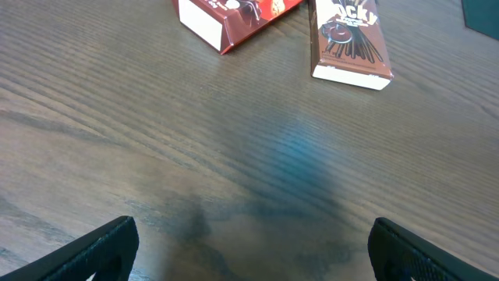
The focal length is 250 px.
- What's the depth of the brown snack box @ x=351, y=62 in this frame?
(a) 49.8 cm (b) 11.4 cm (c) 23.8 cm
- (c) 23.8 cm
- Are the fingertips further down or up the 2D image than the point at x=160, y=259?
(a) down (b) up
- (b) up
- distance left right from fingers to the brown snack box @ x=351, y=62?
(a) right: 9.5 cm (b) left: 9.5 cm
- (a) right: 9.5 cm
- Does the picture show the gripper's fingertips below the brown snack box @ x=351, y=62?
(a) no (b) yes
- (b) yes
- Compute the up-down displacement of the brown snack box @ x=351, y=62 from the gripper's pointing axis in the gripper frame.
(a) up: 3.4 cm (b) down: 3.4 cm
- (a) up: 3.4 cm
